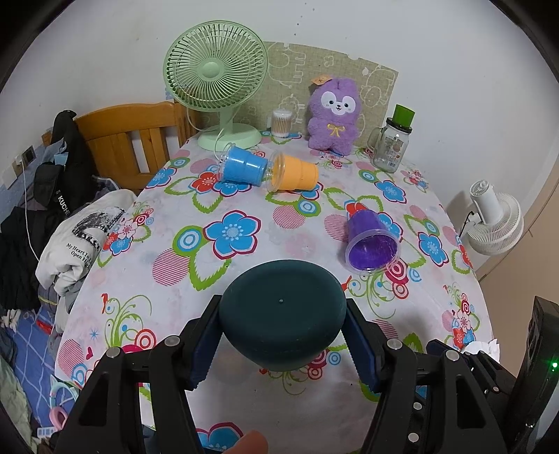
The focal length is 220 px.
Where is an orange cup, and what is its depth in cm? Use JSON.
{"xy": [288, 172], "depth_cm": 34.6}
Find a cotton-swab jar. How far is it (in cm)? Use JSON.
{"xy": [282, 117], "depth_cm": 51.9}
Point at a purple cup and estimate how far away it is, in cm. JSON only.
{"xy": [373, 248], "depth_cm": 31.5}
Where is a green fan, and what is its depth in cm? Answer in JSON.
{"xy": [216, 65], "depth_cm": 28.6}
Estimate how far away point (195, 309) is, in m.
0.235
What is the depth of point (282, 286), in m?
0.107
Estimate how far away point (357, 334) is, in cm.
8.3
